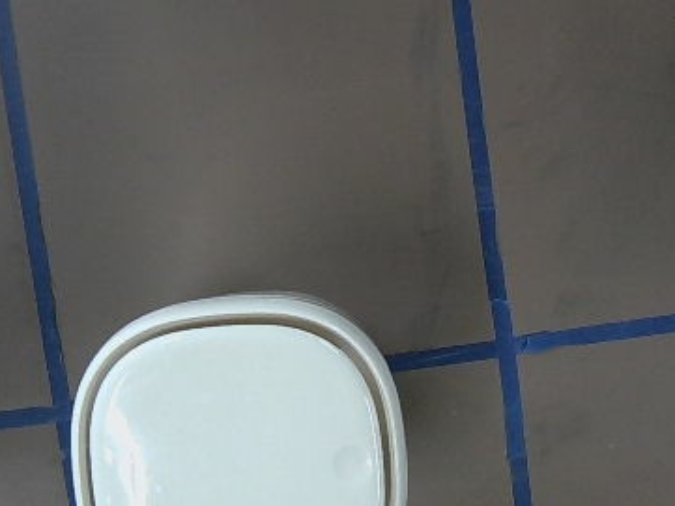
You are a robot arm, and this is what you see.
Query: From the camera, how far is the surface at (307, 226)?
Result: roughly 46.8 centimeters
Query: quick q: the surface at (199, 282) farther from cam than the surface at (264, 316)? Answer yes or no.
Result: yes
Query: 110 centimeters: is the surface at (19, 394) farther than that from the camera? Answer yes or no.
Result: no
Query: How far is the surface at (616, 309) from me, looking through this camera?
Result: roughly 46.9 centimeters
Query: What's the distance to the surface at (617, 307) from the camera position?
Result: roughly 46.9 centimeters
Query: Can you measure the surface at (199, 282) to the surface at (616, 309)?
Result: roughly 22.8 centimeters
